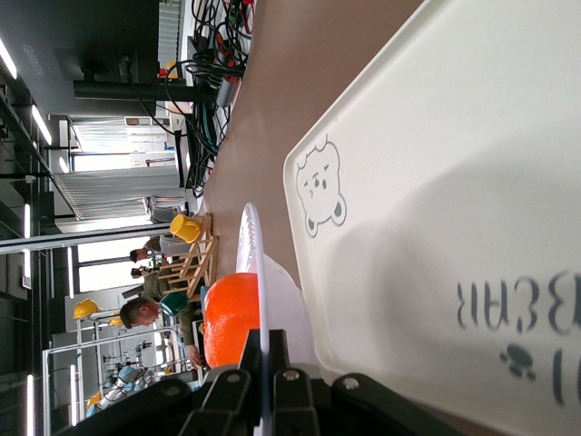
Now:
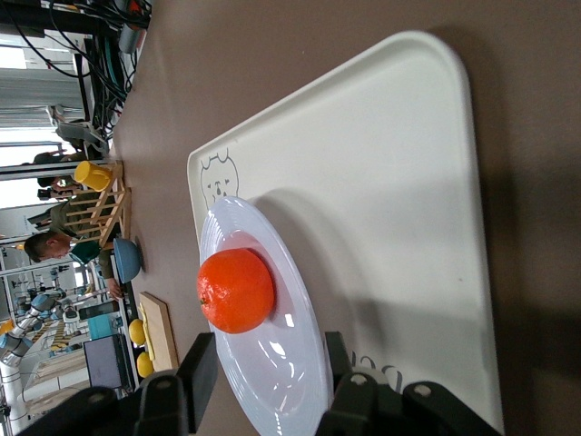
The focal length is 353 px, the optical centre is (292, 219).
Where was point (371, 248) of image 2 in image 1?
[513, 140]
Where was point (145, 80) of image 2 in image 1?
[238, 122]
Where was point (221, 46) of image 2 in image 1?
[318, 45]
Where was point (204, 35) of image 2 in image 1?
[300, 47]
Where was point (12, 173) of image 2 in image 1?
[118, 234]
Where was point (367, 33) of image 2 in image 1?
out of view
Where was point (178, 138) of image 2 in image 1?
[271, 157]
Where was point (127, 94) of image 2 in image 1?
[219, 147]
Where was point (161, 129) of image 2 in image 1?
[253, 159]
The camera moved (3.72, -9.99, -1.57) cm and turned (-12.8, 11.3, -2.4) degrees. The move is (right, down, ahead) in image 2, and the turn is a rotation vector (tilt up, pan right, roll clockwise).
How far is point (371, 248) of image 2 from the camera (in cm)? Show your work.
In image 1: (513, 140)
Lens distortion: small
Without the rotation = (513, 140) rotated by (12.8, -11.3, 2.4) degrees = (442, 72)
Disparity in y = 72 − 248 = -176 px
Pixels from centre = 72 − 219 = -147 px
Depth = (focal length × move down − pixels from centre × move ahead) ÷ disparity = (353 × (-9.99) − (-147) × (-1.57)) ÷ (-176) = (-3526.47 − 230.79) ÷ (-176) = -3757.26 ÷ (-176) = 21.3 cm
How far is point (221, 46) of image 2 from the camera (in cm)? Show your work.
In image 1: (318, 45)
Lens distortion: small
Without the rotation = (318, 45) rotated by (12.8, -11.3, 2.4) degrees = (257, -68)
Disparity in y = -68 − 46 = -114 px
Pixels from centre = -68 − 219 = -287 px
Depth = (focal length × move down − pixels from centre × move ahead) ÷ disparity = (353 × (-9.99) − (-287) × (-1.57)) ÷ (-114) = (-3526.47 − 450.59) ÷ (-114) = -3977.06 ÷ (-114) = 34.9 cm
